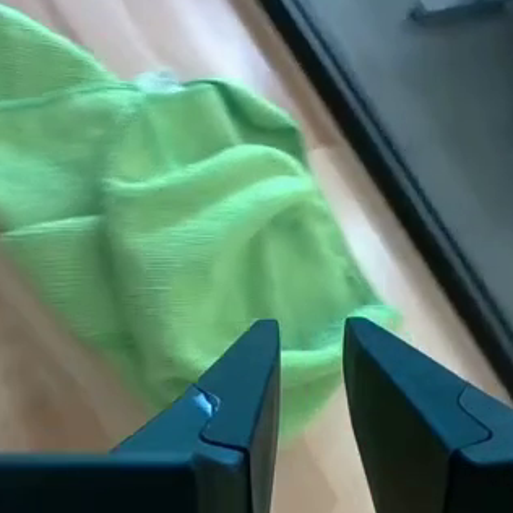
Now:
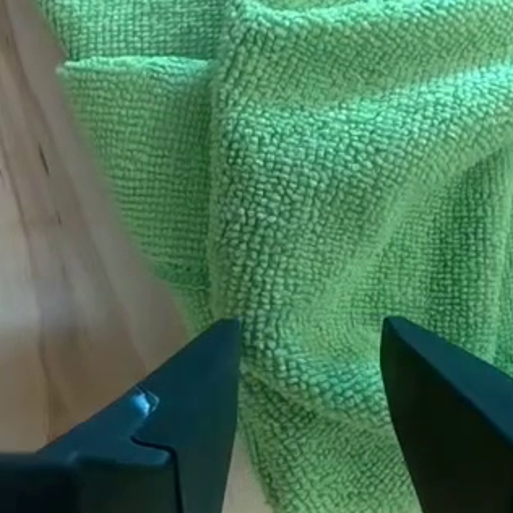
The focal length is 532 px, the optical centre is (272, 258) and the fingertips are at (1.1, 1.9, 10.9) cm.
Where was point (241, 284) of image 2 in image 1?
[152, 325]
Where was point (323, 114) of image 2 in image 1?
[171, 230]
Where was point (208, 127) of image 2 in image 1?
[109, 251]
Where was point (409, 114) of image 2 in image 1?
[214, 221]
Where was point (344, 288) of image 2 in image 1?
[208, 316]
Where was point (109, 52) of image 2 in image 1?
[31, 222]
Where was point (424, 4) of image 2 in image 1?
[204, 166]
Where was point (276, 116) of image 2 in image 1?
[147, 236]
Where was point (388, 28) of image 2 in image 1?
[191, 181]
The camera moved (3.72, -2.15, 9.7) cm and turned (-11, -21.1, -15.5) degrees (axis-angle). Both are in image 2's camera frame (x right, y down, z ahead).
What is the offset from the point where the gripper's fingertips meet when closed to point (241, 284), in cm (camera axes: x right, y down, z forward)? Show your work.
Match in image 1: (152, 325)
Lens distortion: small
Without the rotation = (152, 325) rotated by (11, 21.1, 15.5) degrees = (349, 215)
Shift in x = 349 - 241 = 108 px
Pixels from centre = 349 - 272 = 77 px
Depth = (focal length · move right - pixels from centre · move ahead) / shift = (532 · 3.72 - 77 · 9.7) / 108 = (1979.04 - 746.9) / 108 = 1232.14 / 108 = 11.4 cm
Right of the camera = (x - centre x) · depth / focal length = (241 - 272) · 11.4 / 532 = -0.7 cm
Down from the camera = (y - centre y) · depth / focal length = (284 - 258) · 11.4 / 532 = 0.6 cm
From the fingertips = (right, down, depth) - fingertips = (-0.7, 0.6, 11.4) - (1.1, 1.9, 10.9) = (-1.8, -1.3, 0.5) cm
Between the fingers? maybe
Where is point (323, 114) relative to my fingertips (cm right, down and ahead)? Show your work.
Match in image 1: (171, 230)
Lens distortion: small
Without the rotation = (171, 230) rotated by (11, 21.1, 15.5) degrees = (393, 125)
Shift in x = 393 - 323 = 70 px
Pixels from centre = 393 - 272 = 121 px
Depth = (focal length · move right - pixels from centre · move ahead) / shift = (532 · 3.72 - 121 · 9.7) / 70 = (1979.04 - 1173.7) / 70 = 805.34 / 70 = 11.5 cm
Right of the camera = (x - centre x) · depth / focal length = (323 - 272) · 11.5 / 532 = 1.1 cm
Down from the camera = (y - centre y) · depth / focal length = (114 - 258) · 11.5 / 532 = -3.1 cm
From the fingertips = (right, down, depth) - fingertips = (1.1, -3.1, 11.5) - (1.1, 1.9, 10.9) = (0.0, -5.0, 0.6) cm
Between the fingers? no
